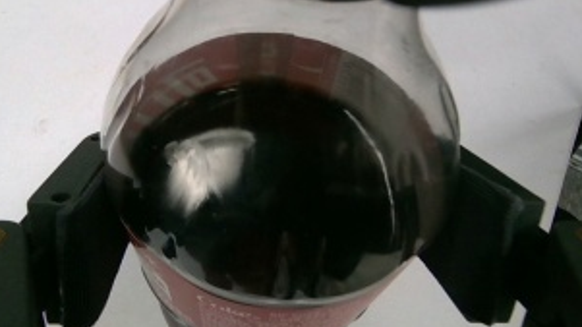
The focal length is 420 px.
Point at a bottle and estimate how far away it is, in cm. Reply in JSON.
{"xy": [281, 128], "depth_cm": 6.6}
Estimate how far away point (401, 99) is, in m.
0.068
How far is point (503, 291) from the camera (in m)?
0.077
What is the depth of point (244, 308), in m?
0.075
